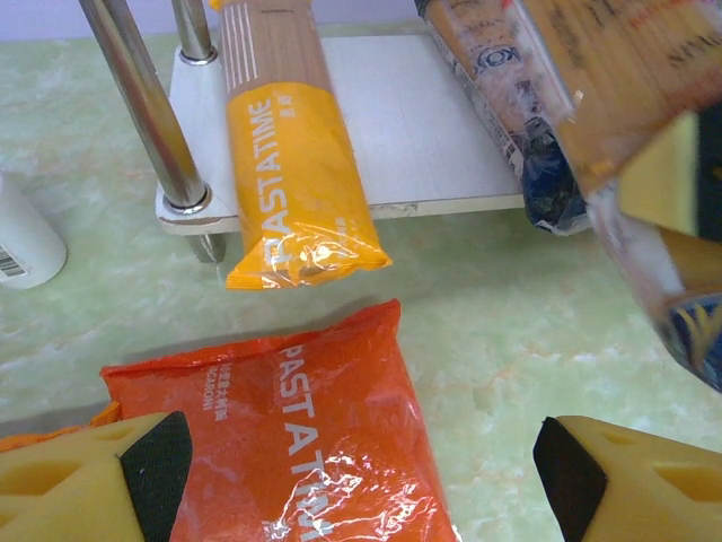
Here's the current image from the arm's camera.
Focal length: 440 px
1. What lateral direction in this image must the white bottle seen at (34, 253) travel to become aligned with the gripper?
right
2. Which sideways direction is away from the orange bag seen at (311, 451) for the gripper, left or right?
right
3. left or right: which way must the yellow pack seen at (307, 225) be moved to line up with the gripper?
right
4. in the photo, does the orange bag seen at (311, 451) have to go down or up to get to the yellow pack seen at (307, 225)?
up
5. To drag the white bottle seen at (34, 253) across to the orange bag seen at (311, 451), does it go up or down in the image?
down
